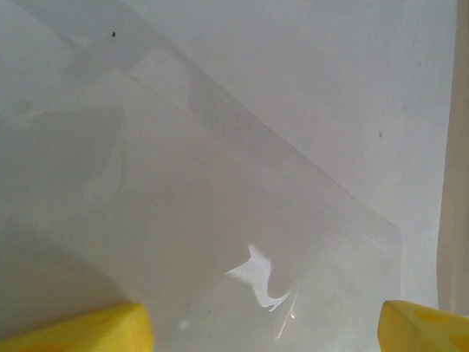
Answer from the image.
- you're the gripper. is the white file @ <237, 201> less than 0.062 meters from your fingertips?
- yes
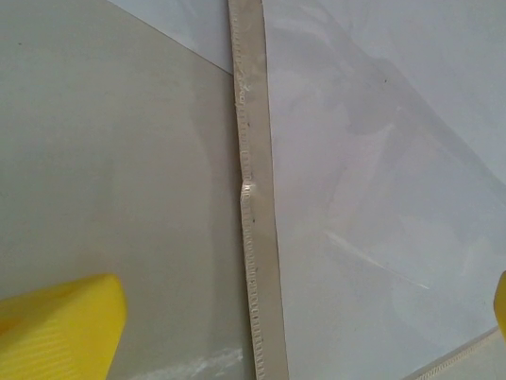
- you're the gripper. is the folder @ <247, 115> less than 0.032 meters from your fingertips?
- no
